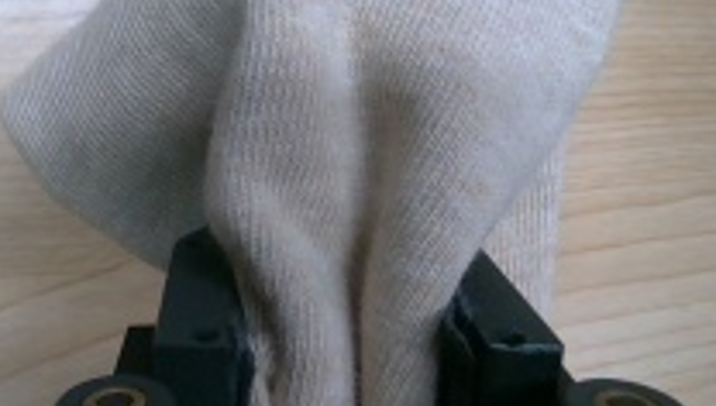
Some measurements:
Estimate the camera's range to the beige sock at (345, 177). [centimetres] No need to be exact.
~9 cm.
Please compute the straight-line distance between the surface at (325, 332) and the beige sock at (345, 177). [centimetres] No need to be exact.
~2 cm.
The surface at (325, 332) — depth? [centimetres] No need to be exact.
~9 cm.
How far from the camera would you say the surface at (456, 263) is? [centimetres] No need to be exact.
~9 cm.
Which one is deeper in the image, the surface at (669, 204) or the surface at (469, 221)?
The surface at (669, 204).
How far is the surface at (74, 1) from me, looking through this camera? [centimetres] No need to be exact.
~14 cm.
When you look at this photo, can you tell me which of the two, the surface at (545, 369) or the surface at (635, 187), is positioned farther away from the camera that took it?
The surface at (635, 187).
